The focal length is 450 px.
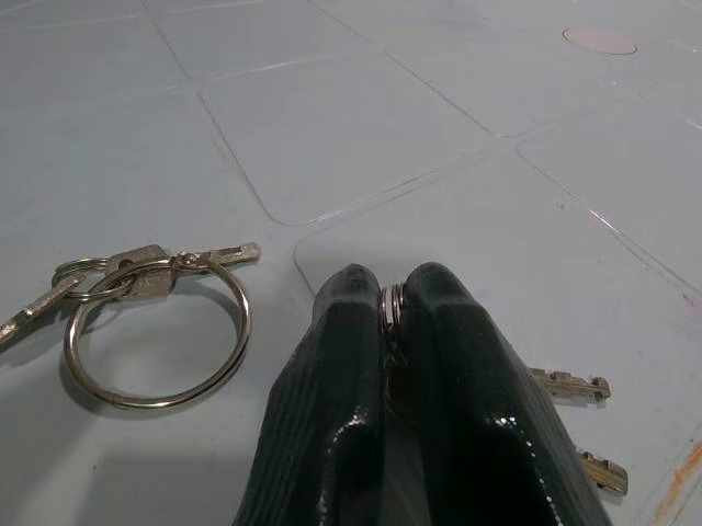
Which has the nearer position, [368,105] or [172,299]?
[172,299]

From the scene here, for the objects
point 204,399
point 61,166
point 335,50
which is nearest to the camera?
point 204,399

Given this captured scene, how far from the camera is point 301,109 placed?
190 mm

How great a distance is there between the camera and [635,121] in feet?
0.679

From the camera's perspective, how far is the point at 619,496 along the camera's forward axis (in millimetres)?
87

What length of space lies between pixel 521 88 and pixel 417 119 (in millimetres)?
72

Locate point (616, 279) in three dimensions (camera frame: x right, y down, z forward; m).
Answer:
(0.078, 0.007, 0.129)

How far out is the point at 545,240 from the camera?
0.139 metres

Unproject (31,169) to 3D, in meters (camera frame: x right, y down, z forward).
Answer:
(-0.104, -0.028, 0.145)

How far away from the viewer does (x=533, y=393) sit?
2.48 inches

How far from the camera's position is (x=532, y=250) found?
0.136m

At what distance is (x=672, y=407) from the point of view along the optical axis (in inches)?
3.99

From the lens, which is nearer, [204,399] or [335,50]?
[204,399]

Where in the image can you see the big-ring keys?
(154, 319)

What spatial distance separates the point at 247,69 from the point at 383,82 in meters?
0.066

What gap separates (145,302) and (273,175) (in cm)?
6.1

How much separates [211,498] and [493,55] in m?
0.261

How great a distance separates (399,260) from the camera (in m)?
0.129
